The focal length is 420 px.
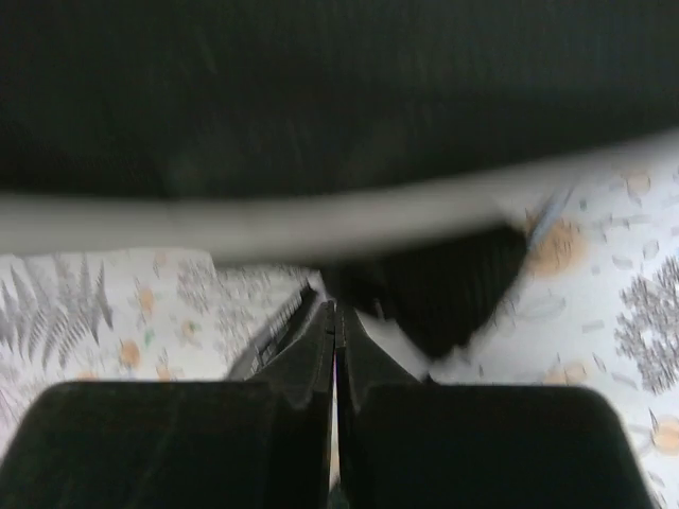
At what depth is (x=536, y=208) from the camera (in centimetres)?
19.9

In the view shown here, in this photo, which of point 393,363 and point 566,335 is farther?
point 566,335

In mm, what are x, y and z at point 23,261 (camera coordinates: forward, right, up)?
(345, -265, -2)

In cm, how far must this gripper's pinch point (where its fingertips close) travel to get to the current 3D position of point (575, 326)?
12.1

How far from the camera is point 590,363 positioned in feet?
0.626

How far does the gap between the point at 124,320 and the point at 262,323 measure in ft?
0.384

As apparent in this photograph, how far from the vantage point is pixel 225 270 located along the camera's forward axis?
0.880 feet

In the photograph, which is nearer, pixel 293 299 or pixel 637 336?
pixel 637 336

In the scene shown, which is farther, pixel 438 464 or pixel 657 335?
pixel 657 335

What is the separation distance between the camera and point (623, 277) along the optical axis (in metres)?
0.187

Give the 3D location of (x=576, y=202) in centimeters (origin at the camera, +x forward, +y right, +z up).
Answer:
(19.4, 11.1, 2.7)

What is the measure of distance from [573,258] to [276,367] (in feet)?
0.539

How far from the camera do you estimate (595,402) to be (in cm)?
3.4

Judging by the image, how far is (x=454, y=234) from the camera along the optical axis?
18.9 cm

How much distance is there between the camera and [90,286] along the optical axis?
0.314m

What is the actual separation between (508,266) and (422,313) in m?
0.046

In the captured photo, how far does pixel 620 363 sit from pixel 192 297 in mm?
244

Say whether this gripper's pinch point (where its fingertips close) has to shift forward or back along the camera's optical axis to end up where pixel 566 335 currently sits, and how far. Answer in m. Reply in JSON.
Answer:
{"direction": "forward", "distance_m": 0.046}

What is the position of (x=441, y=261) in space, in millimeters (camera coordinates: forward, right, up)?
(190, 46, -1)

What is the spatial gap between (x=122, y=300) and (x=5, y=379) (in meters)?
0.154

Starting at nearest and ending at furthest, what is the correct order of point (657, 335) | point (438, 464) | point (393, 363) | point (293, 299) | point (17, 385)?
1. point (438, 464)
2. point (393, 363)
3. point (657, 335)
4. point (293, 299)
5. point (17, 385)

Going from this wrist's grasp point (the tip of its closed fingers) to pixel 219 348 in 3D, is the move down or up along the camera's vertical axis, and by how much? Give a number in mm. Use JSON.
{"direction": "down", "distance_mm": 38}

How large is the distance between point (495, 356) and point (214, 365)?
17.2 cm

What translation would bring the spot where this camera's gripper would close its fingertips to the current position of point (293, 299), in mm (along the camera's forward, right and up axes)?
(100, -26, -5)

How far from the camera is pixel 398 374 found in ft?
0.277

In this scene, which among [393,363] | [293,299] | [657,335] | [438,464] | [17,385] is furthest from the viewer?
[17,385]

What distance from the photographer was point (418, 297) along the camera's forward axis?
0.640 feet
